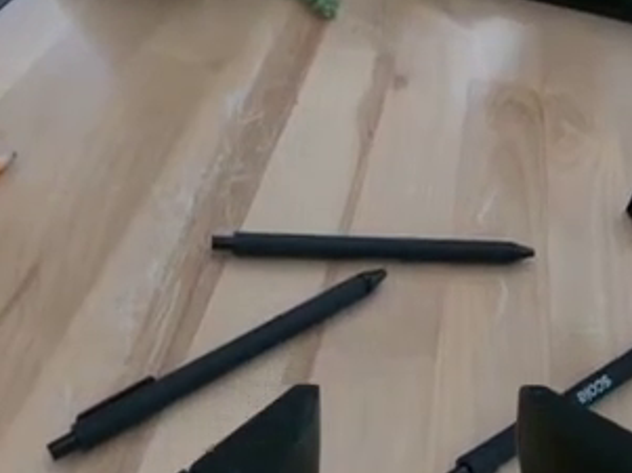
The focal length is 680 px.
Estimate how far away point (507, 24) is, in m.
0.471
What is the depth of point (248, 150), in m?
0.341
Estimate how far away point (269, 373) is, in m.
0.256
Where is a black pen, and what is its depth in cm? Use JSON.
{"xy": [122, 410], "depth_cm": 22.9}
